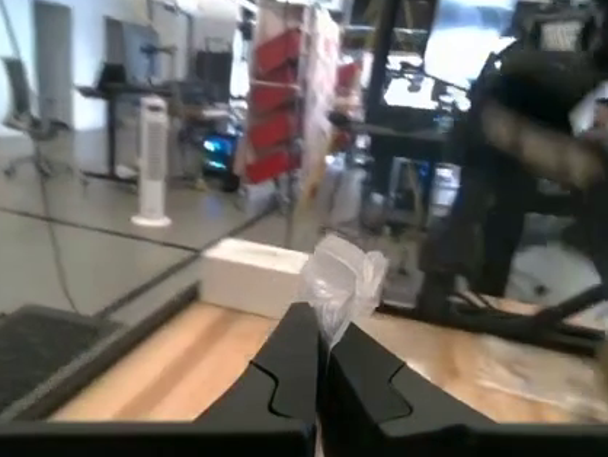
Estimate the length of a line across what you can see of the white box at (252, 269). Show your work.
Actual size ≈ 11.0 cm
Endpoints: (244, 310), (259, 243)
Size in the image = sqrt((259 - 244)^2 + (310 - 243)^2) = 69 px
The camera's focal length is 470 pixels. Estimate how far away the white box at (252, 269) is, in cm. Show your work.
Distance from the camera = focal length * actual size / size in the image = 470 * 11.0 / 69 = 74.9 cm
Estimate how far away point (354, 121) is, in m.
1.134
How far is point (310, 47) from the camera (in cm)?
354.1
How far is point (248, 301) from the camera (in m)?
0.719
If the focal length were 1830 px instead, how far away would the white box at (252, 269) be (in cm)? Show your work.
Distance from the camera = focal length * actual size / size in the image = 1830 * 11.0 / 69 = 291.7 cm
